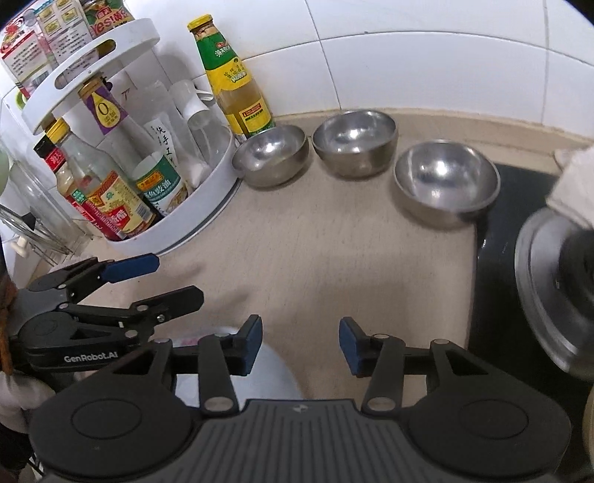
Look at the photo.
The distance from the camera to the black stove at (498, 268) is 9 in.
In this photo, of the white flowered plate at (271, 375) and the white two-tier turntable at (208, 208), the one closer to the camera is the white flowered plate.
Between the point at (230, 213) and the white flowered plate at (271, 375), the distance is 10 in.
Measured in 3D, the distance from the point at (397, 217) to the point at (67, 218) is 26 in.
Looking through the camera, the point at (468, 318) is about 8 in away.
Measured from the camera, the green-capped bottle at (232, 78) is 13 in away.
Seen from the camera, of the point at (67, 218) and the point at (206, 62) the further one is the point at (67, 218).
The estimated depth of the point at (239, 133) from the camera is 16 in.
